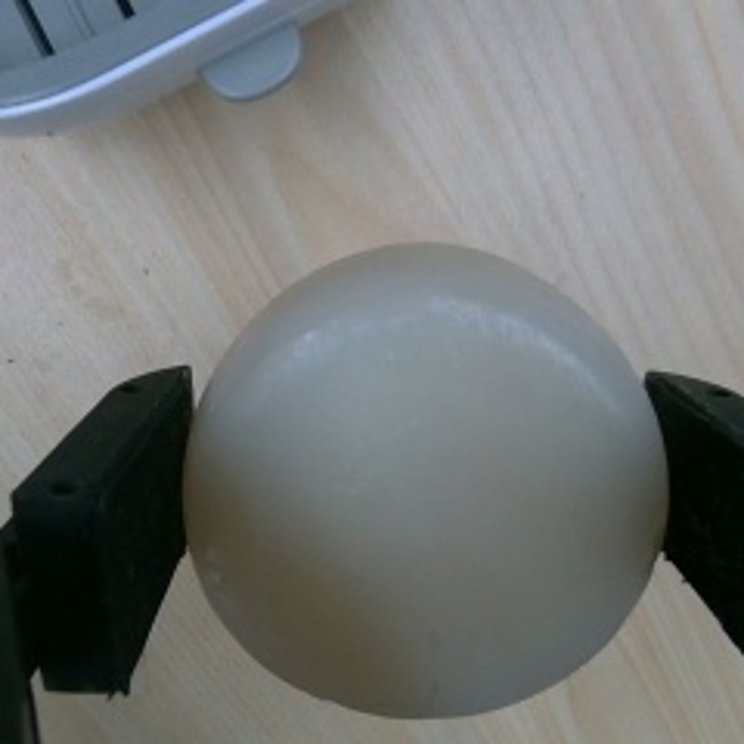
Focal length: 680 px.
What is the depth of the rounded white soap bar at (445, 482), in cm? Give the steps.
True span ≈ 5.8 cm
Endpoints: (187, 482), (664, 482)
Apparent span = 664 − 187 = 477 px
Depth = focal length × true span ÷ apparent span = 680 × 5.8 ÷ 477 = 8.3 cm
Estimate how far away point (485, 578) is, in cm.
7.9
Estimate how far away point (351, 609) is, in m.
0.081
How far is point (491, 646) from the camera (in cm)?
8.1
